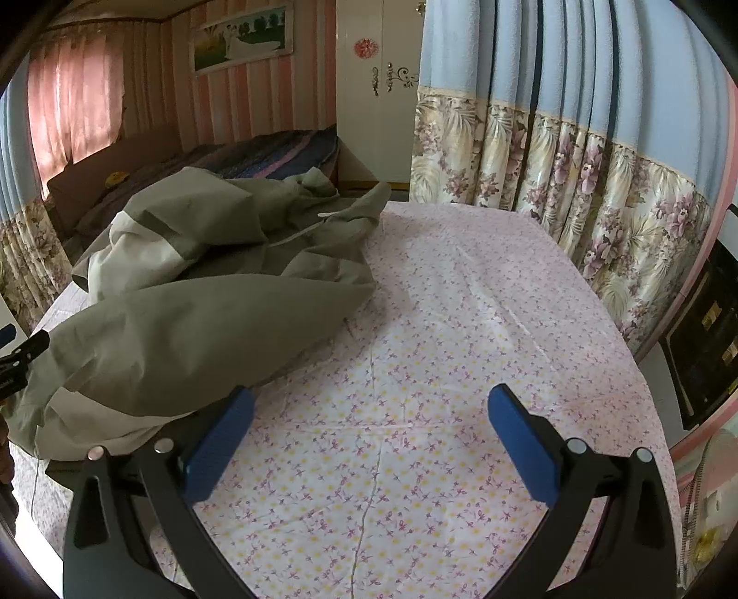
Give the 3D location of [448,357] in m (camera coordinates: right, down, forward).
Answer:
(0.074, 0.052, 0.260)

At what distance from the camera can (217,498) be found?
154 millimetres

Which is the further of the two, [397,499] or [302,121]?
[302,121]

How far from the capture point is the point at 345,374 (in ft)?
0.812

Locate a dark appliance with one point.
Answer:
[706,341]

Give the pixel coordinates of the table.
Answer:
(460, 323)

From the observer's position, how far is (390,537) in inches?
5.62

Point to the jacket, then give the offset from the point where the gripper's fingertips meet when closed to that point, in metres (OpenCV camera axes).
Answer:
(193, 284), offset (-0.140, -0.051, 0.063)

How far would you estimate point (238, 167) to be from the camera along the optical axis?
60.79 inches

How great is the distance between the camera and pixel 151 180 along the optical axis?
5.333ft

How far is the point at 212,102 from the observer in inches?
92.48

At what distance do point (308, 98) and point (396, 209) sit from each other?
292.0 cm

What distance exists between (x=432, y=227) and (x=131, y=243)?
426mm

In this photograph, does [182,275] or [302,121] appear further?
[302,121]

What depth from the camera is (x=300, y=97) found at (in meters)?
2.448

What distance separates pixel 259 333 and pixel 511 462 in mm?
219

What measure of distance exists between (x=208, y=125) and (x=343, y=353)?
3.742 m

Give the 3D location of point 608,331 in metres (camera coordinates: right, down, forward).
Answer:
(0.312, 0.038, 0.273)

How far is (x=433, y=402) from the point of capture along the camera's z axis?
225 millimetres

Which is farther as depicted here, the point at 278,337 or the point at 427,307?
the point at 427,307
